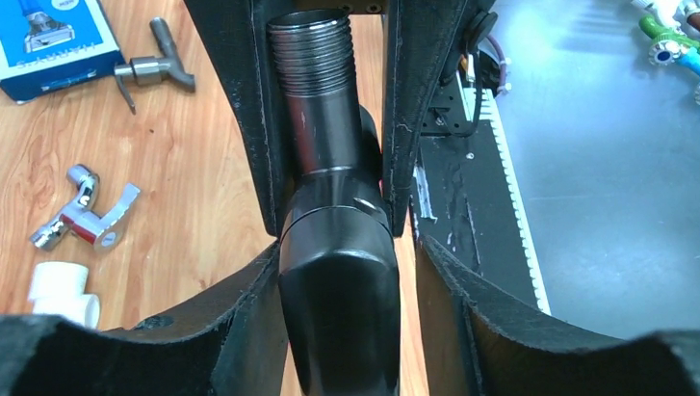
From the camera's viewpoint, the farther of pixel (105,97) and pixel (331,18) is pixel (105,97).
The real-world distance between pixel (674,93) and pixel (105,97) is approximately 73.9 cm.
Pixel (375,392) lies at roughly 10.2 cm from the camera.
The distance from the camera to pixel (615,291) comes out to 43.3 cm.
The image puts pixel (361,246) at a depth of 8.4 cm.
